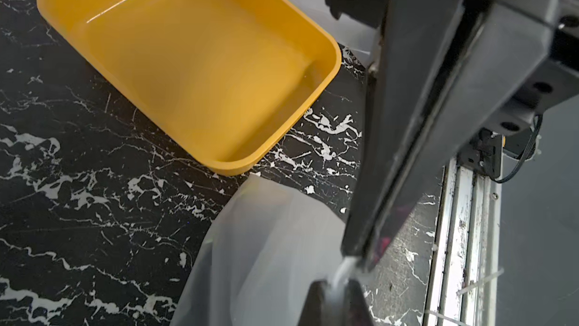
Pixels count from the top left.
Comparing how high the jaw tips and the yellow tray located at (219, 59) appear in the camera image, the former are lower.
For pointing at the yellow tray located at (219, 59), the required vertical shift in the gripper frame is down.
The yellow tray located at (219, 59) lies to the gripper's left.
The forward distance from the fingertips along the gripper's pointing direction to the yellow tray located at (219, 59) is 40 centimeters.
